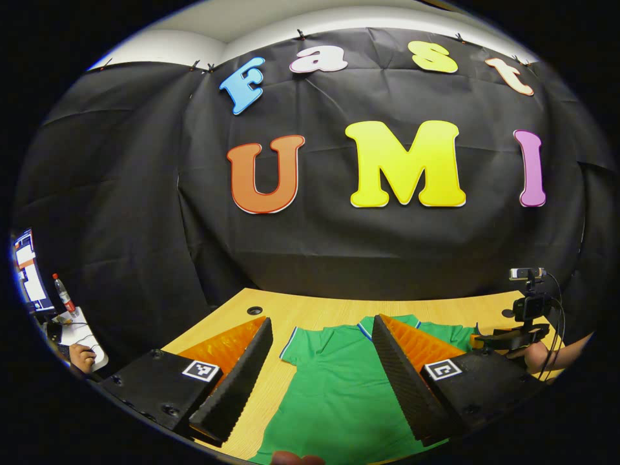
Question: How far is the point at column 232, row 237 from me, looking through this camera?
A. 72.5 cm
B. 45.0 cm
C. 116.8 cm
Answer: A

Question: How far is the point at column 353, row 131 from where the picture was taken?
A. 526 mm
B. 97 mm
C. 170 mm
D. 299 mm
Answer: A

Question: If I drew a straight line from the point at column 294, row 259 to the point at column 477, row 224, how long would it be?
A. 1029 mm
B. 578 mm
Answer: B

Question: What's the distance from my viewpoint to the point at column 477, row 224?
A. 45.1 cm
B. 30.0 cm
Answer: A

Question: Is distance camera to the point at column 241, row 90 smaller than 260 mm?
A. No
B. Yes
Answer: A

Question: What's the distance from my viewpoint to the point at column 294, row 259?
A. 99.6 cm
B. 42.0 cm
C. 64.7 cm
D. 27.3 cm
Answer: C

